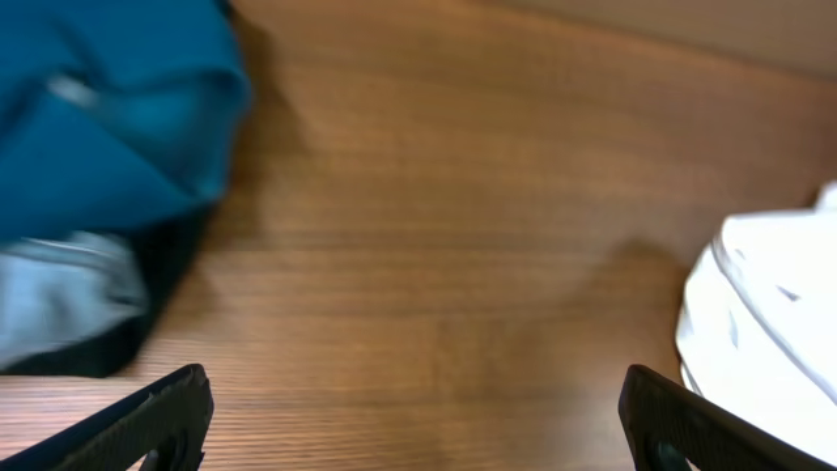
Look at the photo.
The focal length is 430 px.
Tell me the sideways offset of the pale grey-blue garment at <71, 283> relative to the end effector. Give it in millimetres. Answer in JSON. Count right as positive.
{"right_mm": -135}
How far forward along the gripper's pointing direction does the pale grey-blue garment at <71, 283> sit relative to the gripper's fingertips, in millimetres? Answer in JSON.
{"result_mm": 67}
